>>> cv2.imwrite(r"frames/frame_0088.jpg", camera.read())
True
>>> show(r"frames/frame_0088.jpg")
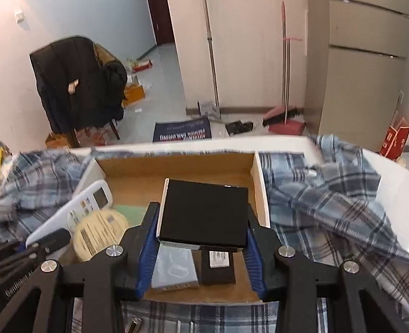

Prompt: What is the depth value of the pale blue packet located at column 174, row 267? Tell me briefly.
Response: About 21 cm from the camera.

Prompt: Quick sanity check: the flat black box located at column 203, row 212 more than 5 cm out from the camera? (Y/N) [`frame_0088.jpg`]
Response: Y.

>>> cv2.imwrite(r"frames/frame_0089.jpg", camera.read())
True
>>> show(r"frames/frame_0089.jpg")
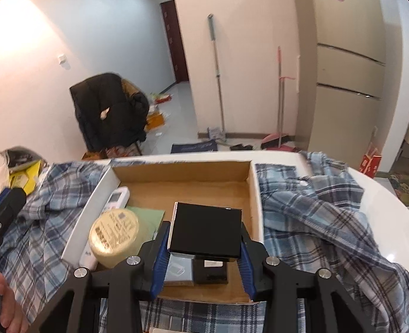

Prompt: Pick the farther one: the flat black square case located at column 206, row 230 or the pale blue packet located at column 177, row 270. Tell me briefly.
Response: That's the pale blue packet.

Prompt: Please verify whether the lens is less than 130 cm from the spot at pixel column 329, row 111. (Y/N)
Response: Y.

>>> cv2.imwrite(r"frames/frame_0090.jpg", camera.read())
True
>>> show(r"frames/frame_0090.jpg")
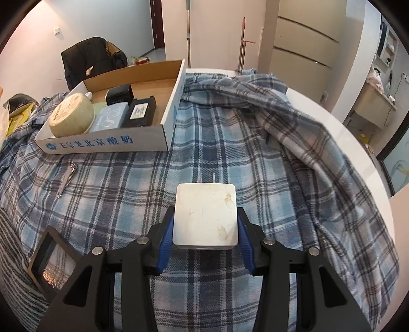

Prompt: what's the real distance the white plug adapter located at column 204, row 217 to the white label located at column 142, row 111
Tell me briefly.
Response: Somewhere around 15 cm.

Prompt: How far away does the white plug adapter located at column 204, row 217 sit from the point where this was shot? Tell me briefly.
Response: 11 cm or so.

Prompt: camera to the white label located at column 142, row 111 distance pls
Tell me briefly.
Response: It's roughly 18 cm from the lens.

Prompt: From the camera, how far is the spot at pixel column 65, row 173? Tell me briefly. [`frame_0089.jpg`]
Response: Looks like 32 cm.

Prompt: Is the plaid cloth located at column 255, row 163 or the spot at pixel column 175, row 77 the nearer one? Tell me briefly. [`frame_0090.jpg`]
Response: Pretty sure it's the plaid cloth located at column 255, row 163.

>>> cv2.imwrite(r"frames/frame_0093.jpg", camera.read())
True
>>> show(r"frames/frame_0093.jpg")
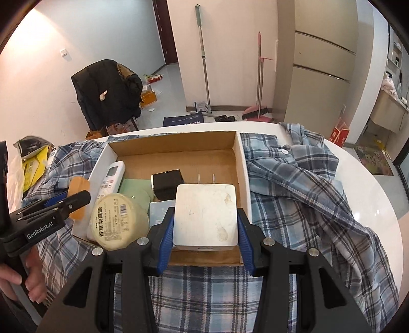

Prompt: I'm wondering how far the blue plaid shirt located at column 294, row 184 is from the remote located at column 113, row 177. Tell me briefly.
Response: About 27 cm apart.

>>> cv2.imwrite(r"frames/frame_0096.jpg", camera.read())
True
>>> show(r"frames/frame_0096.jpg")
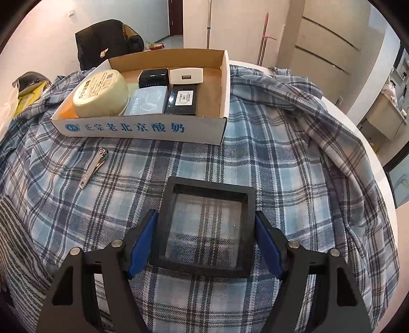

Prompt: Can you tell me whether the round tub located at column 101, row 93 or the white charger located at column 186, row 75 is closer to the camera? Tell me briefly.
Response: The closer one is the round tub.

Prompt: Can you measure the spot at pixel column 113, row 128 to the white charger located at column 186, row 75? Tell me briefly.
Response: They're about 11 cm apart.

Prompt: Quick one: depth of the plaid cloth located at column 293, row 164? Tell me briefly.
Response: Roughly 15 cm.

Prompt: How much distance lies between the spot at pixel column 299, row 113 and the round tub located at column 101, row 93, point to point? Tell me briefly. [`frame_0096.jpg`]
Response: About 24 cm apart.

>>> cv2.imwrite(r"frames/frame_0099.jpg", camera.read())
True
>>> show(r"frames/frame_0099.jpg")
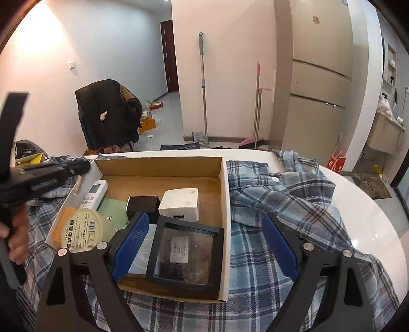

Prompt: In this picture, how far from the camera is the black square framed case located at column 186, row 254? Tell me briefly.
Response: I'd say 14 cm.

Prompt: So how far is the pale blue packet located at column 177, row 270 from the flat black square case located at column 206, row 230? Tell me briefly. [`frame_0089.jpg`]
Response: I get 11 cm.

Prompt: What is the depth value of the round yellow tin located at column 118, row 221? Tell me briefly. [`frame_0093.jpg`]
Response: I'd estimate 15 cm.

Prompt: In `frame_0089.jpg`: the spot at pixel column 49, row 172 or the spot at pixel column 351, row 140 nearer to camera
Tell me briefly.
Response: The spot at pixel column 49, row 172 is in front.

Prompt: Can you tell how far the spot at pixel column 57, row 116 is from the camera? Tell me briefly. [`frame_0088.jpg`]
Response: That's 129 cm.

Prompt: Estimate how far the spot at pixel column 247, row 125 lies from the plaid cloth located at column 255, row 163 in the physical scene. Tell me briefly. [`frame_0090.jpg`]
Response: 6 cm or so.

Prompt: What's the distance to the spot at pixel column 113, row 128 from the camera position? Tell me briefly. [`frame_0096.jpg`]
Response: About 14 cm from the camera.

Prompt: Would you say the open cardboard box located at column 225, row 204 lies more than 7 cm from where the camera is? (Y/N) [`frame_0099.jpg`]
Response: Y.

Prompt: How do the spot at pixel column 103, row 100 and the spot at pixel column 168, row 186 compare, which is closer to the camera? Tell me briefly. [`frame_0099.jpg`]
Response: That's the spot at pixel column 168, row 186.

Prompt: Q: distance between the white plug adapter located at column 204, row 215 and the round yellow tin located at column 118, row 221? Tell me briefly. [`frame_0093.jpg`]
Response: It comes to 10 cm.

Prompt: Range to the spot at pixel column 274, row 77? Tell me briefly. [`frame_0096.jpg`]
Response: About 23 cm.

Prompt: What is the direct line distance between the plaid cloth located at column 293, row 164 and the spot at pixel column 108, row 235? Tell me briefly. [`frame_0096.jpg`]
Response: The distance is about 20 cm.

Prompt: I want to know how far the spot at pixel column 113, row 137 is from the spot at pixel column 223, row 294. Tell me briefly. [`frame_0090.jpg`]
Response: Around 18 cm, point to point.

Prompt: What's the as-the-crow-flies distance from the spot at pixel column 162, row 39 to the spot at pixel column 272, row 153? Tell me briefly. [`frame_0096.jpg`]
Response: Roughly 415 cm.

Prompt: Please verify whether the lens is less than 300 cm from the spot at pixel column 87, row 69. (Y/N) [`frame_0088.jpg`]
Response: Y.

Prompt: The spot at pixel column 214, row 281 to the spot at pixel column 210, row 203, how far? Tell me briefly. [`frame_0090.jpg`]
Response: It comes to 6 cm.

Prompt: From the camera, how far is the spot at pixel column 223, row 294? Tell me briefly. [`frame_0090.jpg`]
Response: 9 cm.

